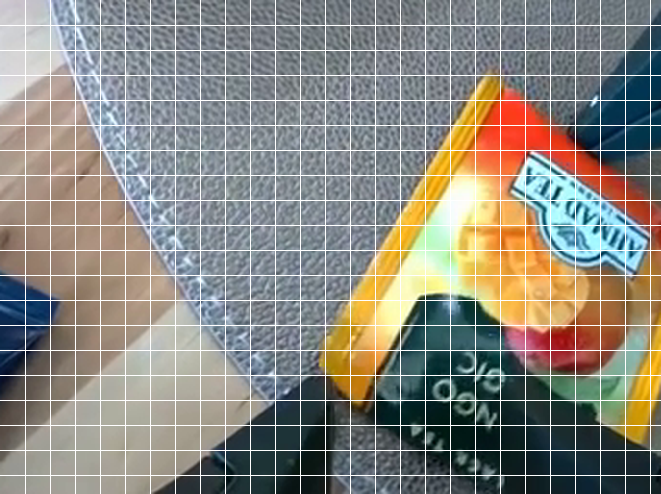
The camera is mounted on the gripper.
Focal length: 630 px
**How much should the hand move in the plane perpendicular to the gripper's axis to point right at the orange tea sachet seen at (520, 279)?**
2.0 cm right and 1.7 cm up

